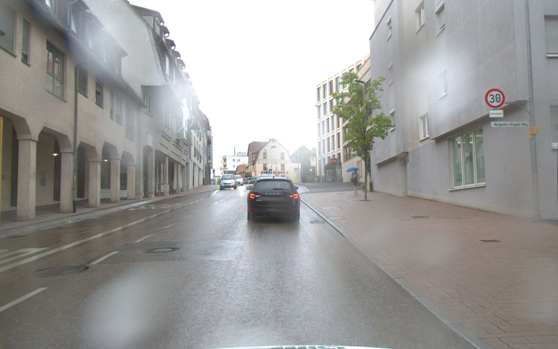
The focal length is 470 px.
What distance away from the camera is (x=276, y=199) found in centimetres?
1474

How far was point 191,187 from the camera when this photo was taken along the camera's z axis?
51540 millimetres

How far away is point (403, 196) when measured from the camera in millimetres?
26071

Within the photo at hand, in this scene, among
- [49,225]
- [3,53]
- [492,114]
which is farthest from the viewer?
[49,225]

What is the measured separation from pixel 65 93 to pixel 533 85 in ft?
58.9

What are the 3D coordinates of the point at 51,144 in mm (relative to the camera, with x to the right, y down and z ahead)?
(-12602, -1392, 25517)

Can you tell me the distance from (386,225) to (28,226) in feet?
38.1

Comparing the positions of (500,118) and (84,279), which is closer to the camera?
(84,279)

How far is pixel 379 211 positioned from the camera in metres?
18.6

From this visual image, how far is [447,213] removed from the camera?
54.2 feet

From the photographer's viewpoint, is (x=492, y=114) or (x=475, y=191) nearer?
(x=492, y=114)

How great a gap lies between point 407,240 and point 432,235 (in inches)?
36.0

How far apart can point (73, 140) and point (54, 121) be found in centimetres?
217

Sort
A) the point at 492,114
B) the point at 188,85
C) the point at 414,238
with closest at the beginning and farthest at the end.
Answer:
the point at 414,238 → the point at 492,114 → the point at 188,85

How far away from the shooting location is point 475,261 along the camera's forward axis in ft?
26.7

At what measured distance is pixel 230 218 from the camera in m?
16.9

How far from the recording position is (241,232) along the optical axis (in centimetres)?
1252

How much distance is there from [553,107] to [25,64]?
1785cm

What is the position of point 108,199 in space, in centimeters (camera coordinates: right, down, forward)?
(-1181, 176, 3172)

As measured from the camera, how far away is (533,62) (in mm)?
13763

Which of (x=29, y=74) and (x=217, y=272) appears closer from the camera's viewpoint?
(x=217, y=272)

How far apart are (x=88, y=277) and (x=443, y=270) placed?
5647mm

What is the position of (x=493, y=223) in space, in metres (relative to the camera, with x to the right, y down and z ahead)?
(6.02, 1.41, 13.49)
